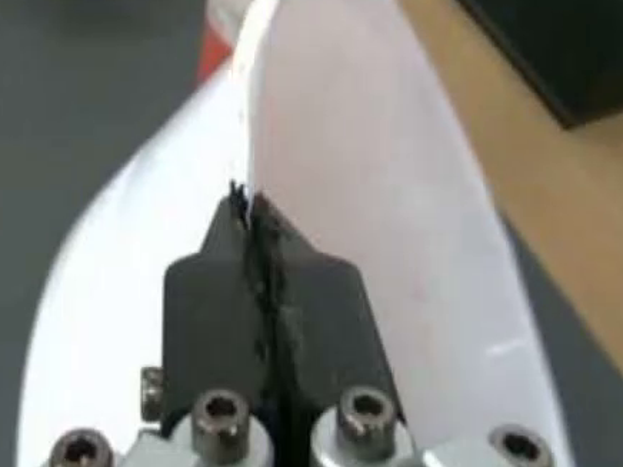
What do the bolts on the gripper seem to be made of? They seem to be made of metal.
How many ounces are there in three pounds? There are 48 ounces in three pounds.
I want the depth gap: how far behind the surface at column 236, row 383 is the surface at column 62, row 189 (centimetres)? 27.4 cm
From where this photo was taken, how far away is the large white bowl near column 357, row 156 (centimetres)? 24.5 cm
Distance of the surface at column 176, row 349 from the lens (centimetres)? 10.3 cm
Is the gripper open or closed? Closed, or nearly so
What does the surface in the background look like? It is a plain dark grey surface with a tan, wood-coloured area on the right.
